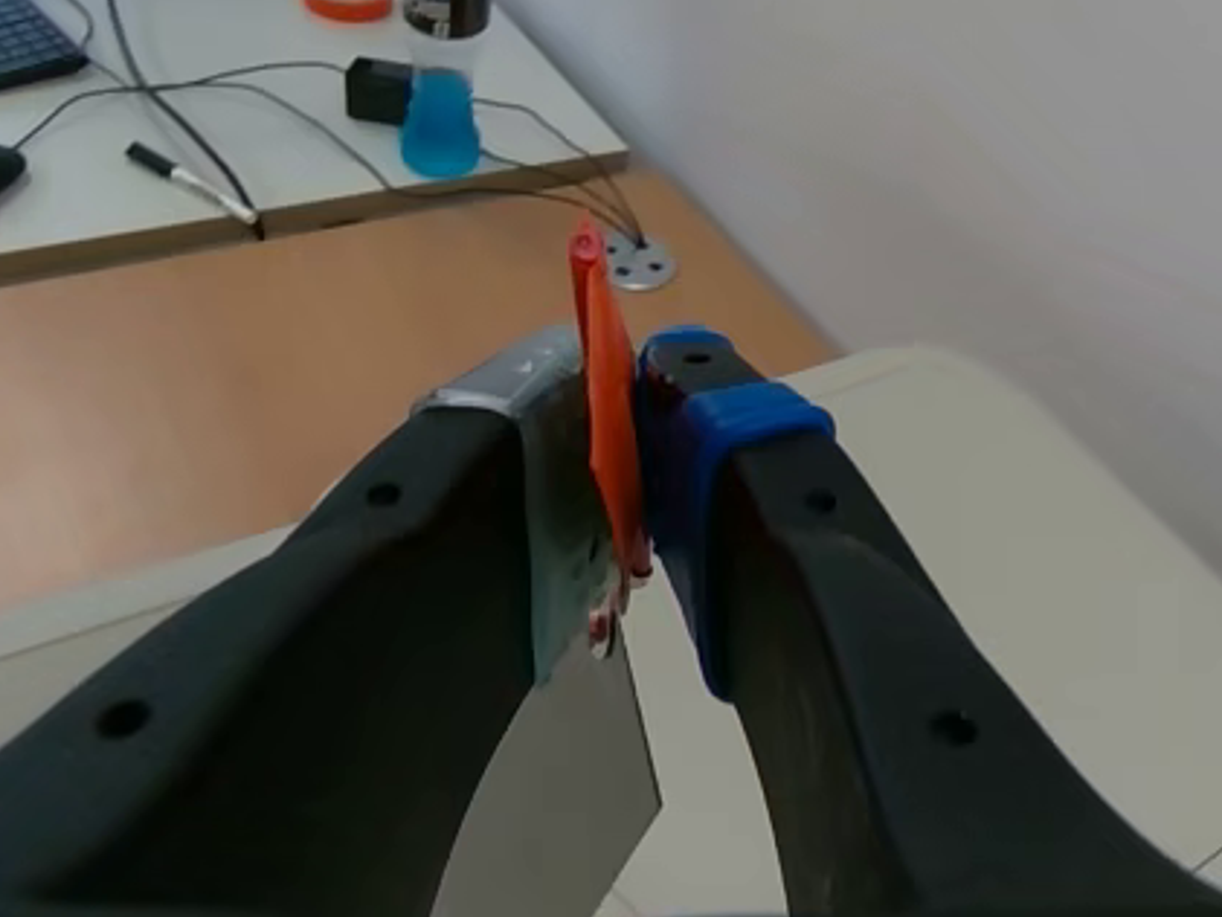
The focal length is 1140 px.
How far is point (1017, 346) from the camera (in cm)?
77.2
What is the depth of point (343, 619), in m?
0.076
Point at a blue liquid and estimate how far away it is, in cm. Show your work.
Location: (442, 123)
Opposite edges: (439, 71), (439, 175)
Size in the image = 175 - 71 = 104 px
True size ~ 8.9 cm
Depth = focal length * true size / size in the image = 1140 * 8.9 / 104 = 97.6 cm
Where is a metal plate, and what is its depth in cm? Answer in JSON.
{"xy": [642, 268], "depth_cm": 96.4}
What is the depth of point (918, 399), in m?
0.565
